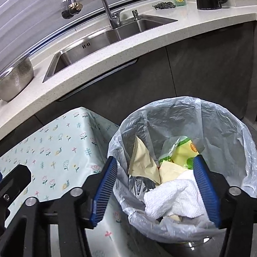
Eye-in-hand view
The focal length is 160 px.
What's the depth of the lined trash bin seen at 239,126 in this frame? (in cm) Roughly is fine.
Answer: around 23 centimeters
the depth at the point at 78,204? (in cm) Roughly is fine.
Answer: around 7 centimeters
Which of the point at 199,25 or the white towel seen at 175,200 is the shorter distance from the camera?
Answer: the white towel seen at 175,200
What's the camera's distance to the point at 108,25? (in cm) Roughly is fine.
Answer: around 84 centimeters
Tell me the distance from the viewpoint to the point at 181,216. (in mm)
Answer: around 270 millimeters
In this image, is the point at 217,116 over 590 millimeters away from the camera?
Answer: no
